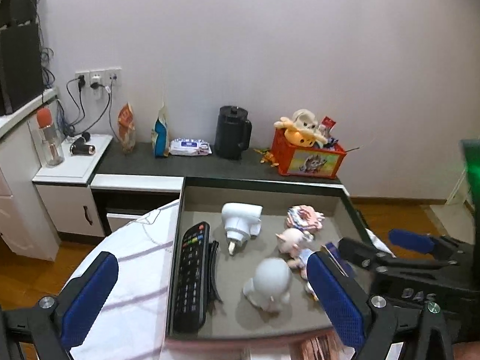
- longest side of the black kettle: 0.246 m
- the black kettle distance from lens: 0.968 m
- the black kettle_width: 0.156 m
- the black kettle near <233, 130> to the black remote near <194, 257> straight line: 0.784 m
